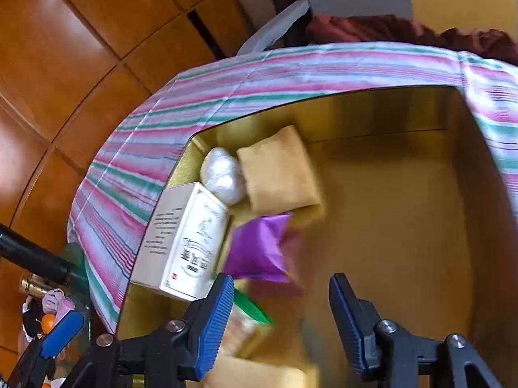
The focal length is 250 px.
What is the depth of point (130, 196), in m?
0.367
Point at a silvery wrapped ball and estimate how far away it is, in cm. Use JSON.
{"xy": [221, 175], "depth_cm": 22.4}
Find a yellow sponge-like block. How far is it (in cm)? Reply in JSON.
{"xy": [280, 169], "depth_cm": 20.5}
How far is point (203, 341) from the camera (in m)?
0.072
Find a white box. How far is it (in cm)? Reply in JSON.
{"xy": [184, 242], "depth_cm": 18.5}
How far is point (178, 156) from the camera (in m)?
0.348
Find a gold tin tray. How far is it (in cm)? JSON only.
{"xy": [426, 189], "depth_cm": 16.9}
